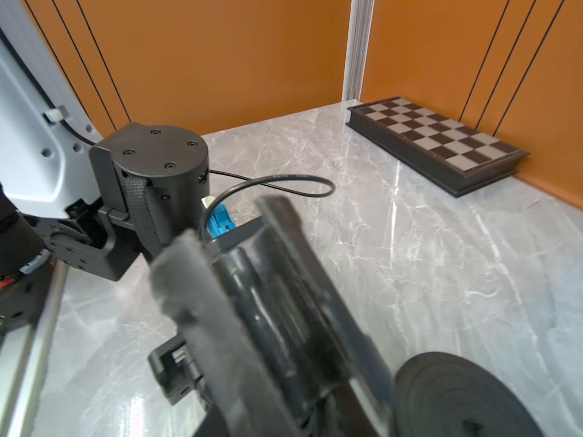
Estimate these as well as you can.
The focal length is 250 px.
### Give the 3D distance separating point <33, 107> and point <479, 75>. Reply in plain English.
The distance of point <33, 107> from point <479, 75> is about 63.6cm.

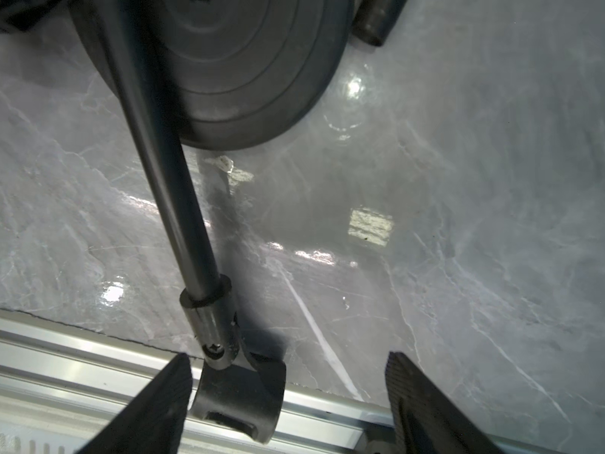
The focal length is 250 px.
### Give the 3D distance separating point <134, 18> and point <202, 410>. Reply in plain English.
The distance of point <134, 18> from point <202, 410> is about 16.5cm.

